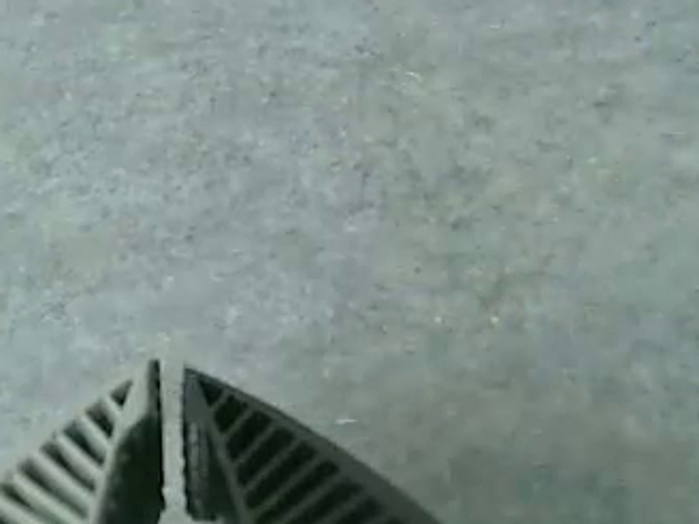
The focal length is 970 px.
From the camera's point of view, is the surface at 205,265 more than 4.4 in away? Return a boolean.
true
For this image, determine the depth of the surface at 405,324.
8.1 in
Compute the depth of the surface at 374,235 in camera coordinates.
8.3 in
I'd like to know the distance between the surface at 469,190 and the surface at 593,324.
1.5 in
